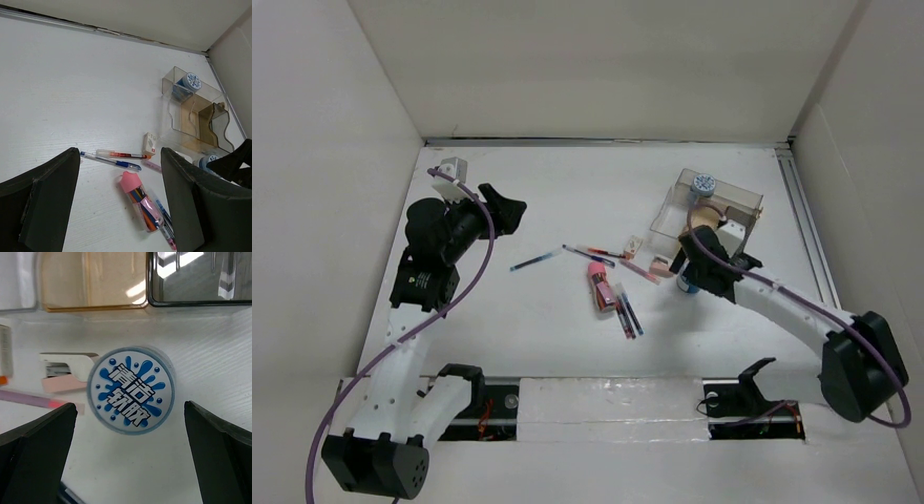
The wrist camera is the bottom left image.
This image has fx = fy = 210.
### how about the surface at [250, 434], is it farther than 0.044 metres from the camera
Yes

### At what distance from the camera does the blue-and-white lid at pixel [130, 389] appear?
Estimated at 0.147 metres.

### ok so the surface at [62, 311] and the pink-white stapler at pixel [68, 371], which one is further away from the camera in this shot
The pink-white stapler at pixel [68, 371], it's more distant.

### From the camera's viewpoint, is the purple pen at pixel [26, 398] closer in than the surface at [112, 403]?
No

